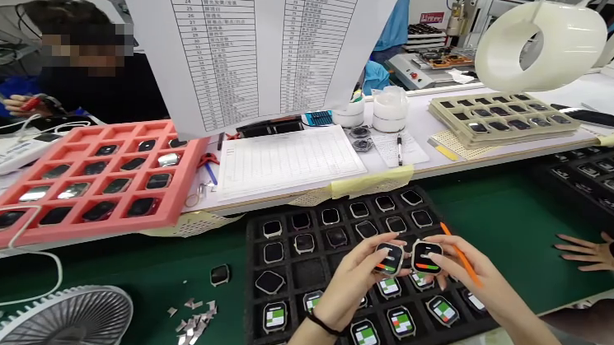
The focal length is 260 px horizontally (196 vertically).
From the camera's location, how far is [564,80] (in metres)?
0.22

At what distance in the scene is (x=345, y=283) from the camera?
0.33m

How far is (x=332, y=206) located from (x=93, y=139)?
598 millimetres

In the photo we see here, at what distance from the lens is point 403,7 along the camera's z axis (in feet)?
4.82

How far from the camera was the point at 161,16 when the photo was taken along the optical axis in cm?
16.6

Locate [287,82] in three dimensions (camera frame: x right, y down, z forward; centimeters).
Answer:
(-2.1, -13.2, 27.9)

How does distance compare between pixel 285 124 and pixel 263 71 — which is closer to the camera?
pixel 263 71

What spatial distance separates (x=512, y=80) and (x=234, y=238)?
0.73 metres

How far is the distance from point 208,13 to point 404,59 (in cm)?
133.7

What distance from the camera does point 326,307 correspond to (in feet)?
1.06

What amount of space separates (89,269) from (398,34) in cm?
220.4

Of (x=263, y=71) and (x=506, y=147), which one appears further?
(x=506, y=147)

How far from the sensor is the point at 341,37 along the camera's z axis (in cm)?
24.0

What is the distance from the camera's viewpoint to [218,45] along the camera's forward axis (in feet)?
0.68

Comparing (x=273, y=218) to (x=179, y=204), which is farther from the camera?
(x=273, y=218)

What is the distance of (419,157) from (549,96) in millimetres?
553

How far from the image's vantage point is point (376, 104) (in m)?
0.60

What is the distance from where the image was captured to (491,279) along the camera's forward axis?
0.29m

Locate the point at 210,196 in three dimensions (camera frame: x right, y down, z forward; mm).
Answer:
(-183, 57, 577)

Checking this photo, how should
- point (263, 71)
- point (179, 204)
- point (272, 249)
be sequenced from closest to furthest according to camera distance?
point (263, 71)
point (179, 204)
point (272, 249)

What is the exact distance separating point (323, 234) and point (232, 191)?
0.764 ft

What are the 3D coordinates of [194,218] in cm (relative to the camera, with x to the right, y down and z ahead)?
(-21.0, 11.1, 58.2)

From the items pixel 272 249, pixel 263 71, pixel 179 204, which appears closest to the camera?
pixel 263 71
